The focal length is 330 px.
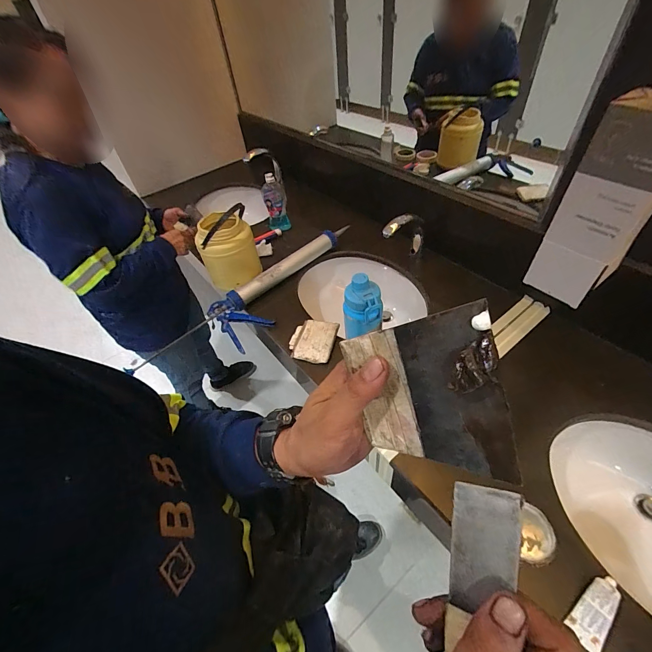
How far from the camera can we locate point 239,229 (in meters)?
0.92

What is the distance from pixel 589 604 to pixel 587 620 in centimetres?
2.0

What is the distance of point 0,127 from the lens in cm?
70.1

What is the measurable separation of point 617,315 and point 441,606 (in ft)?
3.81

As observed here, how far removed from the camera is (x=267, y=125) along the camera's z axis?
4.337 ft

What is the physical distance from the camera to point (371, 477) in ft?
4.50

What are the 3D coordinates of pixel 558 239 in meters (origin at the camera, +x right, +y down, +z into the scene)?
(0.464, -0.172, 0.660)

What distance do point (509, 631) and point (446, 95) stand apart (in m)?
1.84

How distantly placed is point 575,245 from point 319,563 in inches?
27.61

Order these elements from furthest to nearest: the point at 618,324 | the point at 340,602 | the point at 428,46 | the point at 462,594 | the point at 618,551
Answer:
the point at 428,46
the point at 340,602
the point at 618,324
the point at 618,551
the point at 462,594

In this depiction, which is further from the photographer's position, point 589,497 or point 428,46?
point 428,46

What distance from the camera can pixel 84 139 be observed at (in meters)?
0.79

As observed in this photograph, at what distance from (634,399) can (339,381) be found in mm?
768

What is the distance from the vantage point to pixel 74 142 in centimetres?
79.1

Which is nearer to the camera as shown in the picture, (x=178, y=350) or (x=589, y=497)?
(x=589, y=497)

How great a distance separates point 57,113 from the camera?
716 mm

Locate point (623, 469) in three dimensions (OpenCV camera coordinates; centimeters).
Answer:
(64.4, 30.9, 71.6)

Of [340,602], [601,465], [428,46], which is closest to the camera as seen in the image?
[601,465]

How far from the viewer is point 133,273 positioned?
0.94m

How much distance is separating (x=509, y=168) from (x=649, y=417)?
115.8cm

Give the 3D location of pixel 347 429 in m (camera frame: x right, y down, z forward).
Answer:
(0.015, 0.072, 0.228)

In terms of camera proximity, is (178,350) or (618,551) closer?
(618,551)

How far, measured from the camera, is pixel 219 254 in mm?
912
